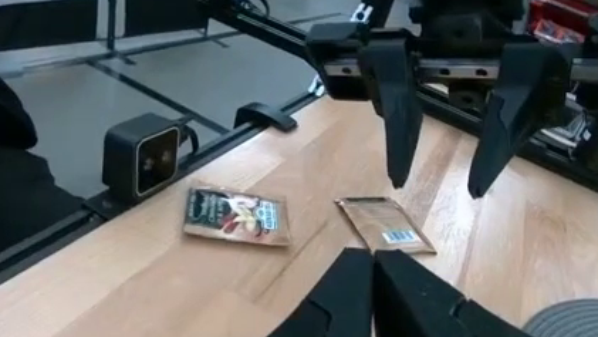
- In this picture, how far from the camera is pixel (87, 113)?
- 1878 mm
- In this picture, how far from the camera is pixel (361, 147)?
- 509 mm
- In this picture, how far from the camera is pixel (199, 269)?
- 295 mm
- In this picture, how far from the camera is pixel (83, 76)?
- 2140 mm
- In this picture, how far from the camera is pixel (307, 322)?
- 68 mm
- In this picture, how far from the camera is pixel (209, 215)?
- 335 mm
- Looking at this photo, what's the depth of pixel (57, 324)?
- 238 mm
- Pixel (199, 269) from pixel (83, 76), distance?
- 2107 mm
